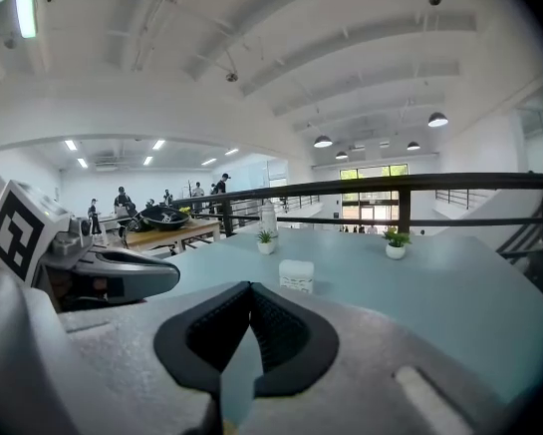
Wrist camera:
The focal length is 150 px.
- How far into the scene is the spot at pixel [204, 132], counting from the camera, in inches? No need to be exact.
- 105 inches
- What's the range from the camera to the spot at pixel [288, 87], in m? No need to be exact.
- 3.23 meters
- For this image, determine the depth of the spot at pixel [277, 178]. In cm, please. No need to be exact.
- 526 centimeters
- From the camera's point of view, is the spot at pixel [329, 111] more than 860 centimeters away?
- nope
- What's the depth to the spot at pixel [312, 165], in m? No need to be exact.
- 6.14 meters
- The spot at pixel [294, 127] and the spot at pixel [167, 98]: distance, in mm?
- 4396 millimeters
